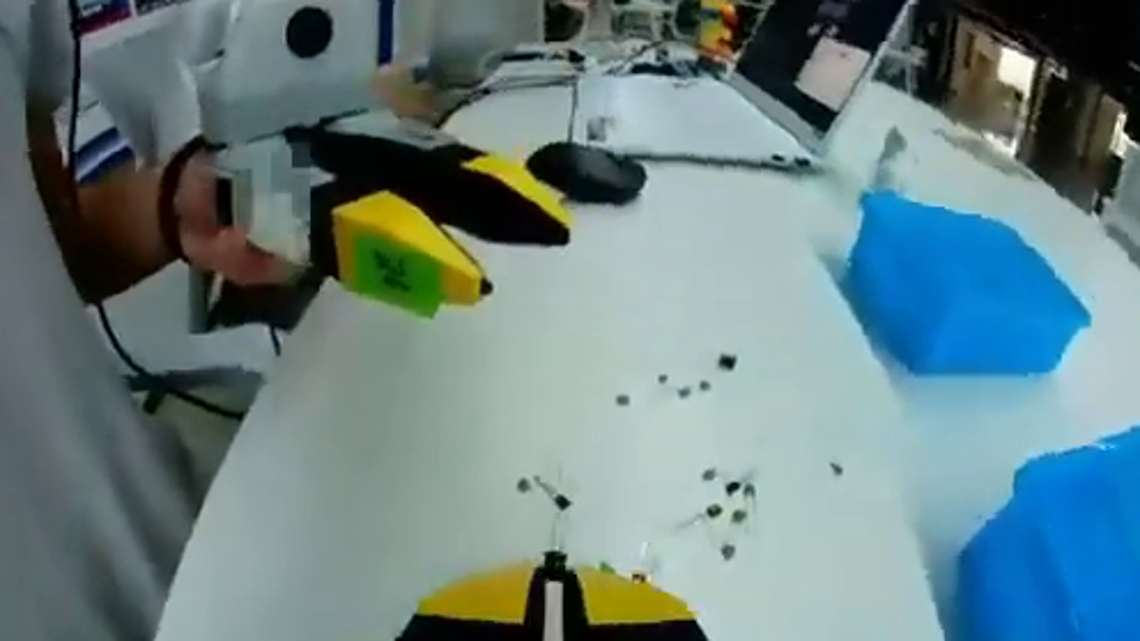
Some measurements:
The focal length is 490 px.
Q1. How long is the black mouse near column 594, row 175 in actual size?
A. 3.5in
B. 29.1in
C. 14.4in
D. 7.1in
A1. A

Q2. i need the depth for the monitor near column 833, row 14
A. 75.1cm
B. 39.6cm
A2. B

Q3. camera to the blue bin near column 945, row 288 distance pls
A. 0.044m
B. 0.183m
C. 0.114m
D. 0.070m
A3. B

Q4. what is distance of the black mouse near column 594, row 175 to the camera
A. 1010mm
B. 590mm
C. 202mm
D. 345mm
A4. D

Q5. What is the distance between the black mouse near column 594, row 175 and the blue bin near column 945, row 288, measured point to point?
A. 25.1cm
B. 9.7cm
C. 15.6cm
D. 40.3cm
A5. A

